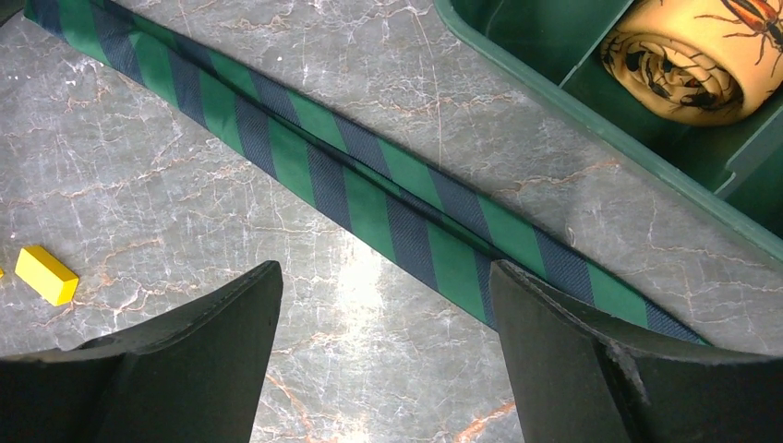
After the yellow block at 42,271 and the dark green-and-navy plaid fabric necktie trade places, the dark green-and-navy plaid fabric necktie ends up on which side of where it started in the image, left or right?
Left
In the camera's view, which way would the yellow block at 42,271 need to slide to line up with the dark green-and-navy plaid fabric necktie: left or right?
Right
